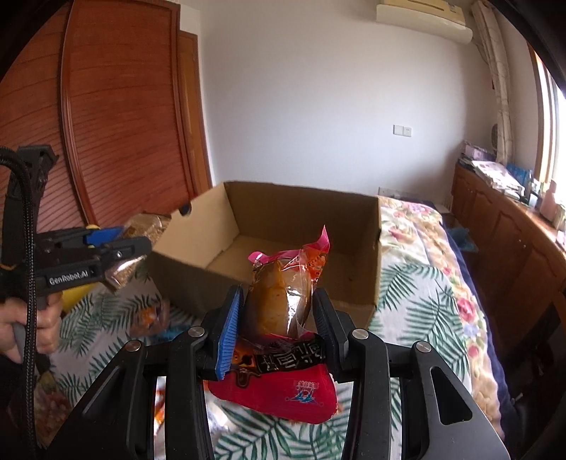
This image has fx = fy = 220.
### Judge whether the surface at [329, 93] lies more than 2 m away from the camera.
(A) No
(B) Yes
A

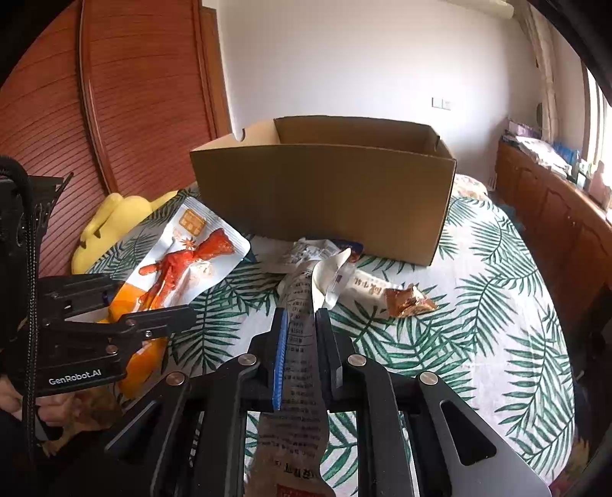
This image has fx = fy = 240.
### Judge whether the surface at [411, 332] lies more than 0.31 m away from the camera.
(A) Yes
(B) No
B

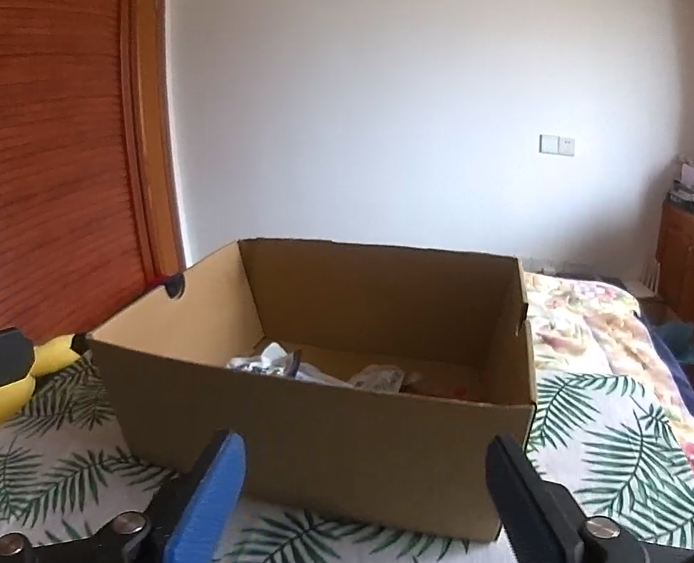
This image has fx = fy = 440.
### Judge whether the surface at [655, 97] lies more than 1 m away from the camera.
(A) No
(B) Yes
B

